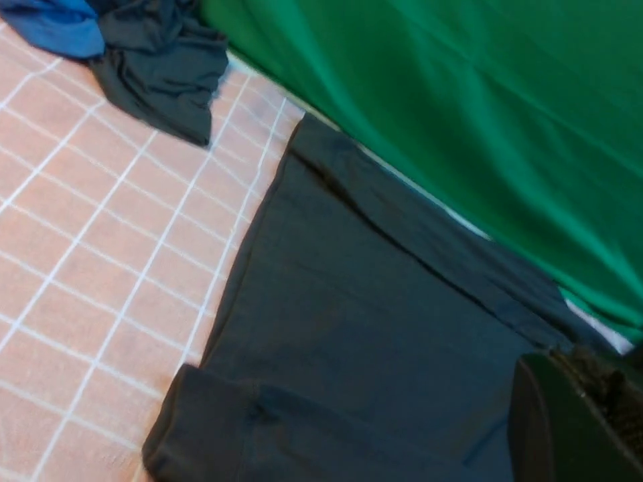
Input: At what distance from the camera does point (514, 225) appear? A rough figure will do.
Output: Roughly 81cm
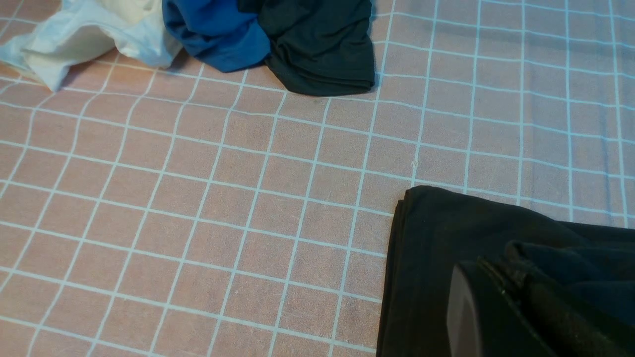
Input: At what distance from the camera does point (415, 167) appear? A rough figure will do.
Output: Roughly 43cm
